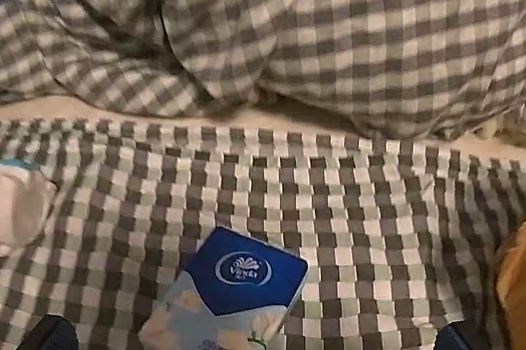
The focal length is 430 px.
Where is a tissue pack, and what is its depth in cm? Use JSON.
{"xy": [224, 312], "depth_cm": 18.4}
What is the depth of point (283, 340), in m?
0.20
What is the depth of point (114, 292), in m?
0.20
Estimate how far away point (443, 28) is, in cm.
21.9
